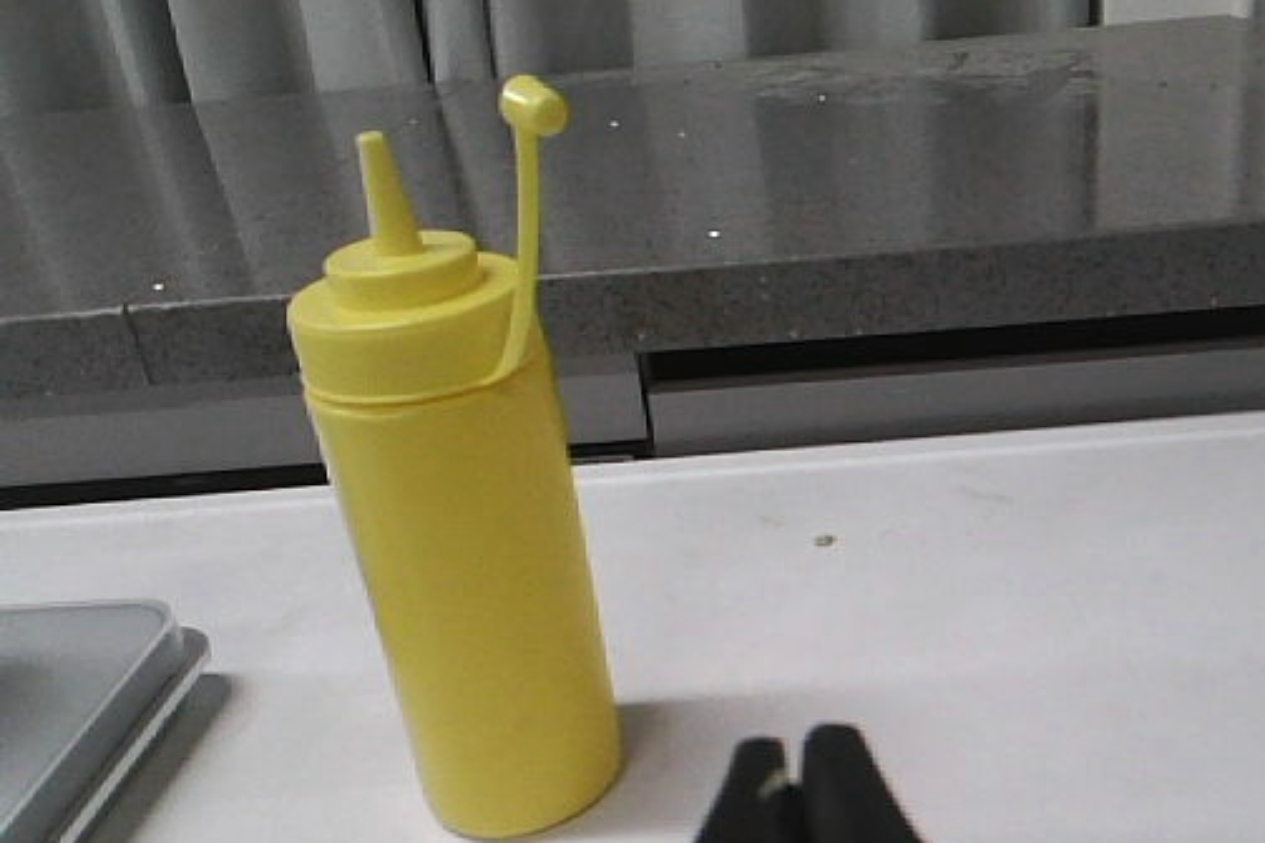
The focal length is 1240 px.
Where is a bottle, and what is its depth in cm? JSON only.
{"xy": [471, 567], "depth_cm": 31.0}
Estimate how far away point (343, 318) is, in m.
0.29
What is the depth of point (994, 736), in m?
0.39
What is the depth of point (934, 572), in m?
0.48
